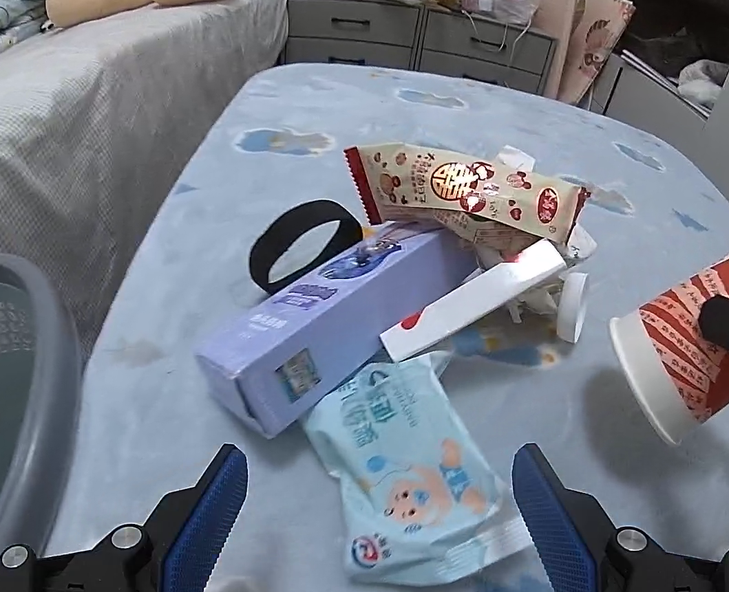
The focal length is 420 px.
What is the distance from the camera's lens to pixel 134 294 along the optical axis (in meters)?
0.216

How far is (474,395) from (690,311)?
4.27 inches

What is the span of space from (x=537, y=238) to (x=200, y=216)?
0.685ft

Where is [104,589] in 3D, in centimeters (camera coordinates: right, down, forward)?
(-4.7, 4.9, 5.0)

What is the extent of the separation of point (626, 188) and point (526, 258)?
318mm

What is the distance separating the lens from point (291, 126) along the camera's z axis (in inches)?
14.75

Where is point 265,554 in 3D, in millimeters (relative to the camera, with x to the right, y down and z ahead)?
(-39, 96, 135)

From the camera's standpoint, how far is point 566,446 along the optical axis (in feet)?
0.583

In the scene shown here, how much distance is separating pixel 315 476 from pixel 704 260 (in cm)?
40.5

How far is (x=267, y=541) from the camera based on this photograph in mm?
138

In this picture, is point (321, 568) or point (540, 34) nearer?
point (321, 568)

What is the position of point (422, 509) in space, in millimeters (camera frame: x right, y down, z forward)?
(20, 72, 131)

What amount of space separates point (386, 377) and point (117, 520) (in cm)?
12.6

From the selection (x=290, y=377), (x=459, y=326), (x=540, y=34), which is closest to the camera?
(x=290, y=377)

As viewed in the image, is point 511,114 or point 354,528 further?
point 511,114

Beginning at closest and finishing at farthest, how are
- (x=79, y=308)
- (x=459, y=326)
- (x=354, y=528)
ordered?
(x=354, y=528), (x=459, y=326), (x=79, y=308)

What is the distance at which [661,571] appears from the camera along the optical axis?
0.169ft

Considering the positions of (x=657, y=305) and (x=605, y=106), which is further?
(x=605, y=106)

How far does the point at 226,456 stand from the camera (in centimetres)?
10.1

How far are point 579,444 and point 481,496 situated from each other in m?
0.088

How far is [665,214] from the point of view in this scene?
365 mm

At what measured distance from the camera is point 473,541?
0.122m

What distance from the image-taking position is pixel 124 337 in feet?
0.643
